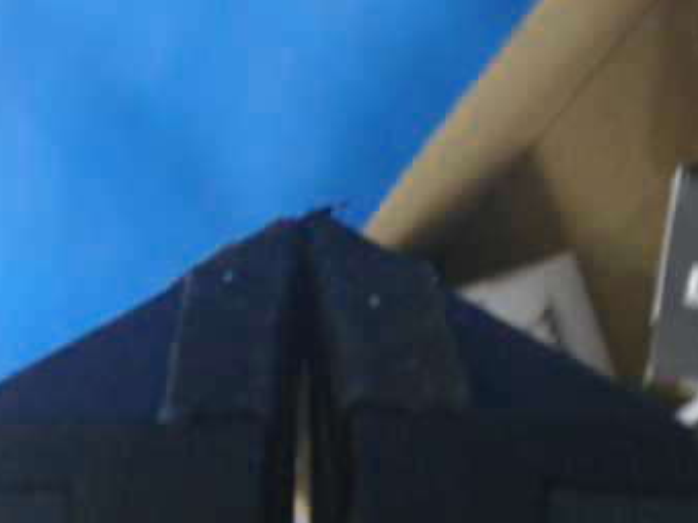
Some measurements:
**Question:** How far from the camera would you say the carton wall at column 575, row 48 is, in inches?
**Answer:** 12.8 in.

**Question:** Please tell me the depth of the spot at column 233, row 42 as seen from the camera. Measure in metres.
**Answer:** 0.412 m.

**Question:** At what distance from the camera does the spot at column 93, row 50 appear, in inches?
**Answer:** 17.4 in.

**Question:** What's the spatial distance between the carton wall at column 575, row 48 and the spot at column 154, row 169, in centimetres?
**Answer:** 16.5 cm.

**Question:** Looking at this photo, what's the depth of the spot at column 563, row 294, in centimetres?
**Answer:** 34.9 cm.

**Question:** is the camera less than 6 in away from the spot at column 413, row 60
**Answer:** No.

